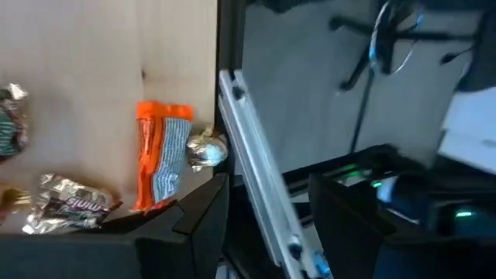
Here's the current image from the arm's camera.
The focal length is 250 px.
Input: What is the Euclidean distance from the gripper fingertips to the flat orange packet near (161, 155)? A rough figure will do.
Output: 98 mm
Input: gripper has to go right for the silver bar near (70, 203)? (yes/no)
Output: No
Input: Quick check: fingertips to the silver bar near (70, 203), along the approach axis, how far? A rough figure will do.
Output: 38 mm
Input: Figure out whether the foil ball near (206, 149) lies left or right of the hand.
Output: Left
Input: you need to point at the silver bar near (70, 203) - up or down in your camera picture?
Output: Down
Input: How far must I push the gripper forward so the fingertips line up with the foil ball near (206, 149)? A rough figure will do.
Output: 84 mm
